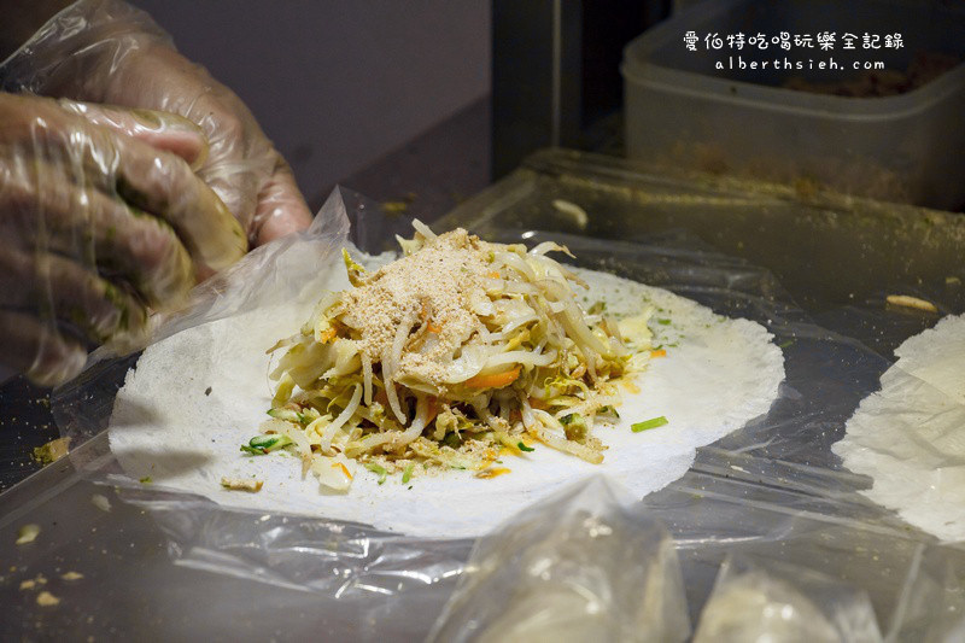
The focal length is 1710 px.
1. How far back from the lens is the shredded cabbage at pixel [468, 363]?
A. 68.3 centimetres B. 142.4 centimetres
A
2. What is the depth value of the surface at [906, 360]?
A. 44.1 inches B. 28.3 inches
B
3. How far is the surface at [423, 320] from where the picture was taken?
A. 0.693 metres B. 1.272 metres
A
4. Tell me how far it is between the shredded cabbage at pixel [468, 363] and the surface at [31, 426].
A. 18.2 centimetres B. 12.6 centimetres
A
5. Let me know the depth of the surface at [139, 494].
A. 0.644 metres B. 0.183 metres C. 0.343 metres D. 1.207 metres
A
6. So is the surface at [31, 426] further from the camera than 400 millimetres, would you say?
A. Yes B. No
A
